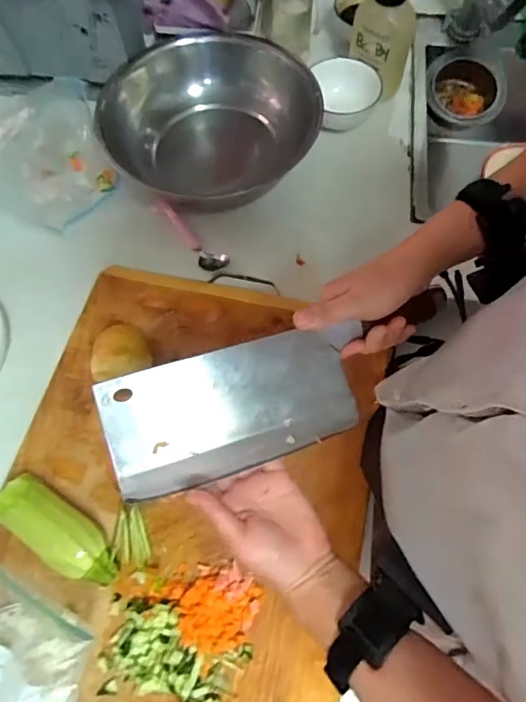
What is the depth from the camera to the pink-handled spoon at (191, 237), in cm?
64.1
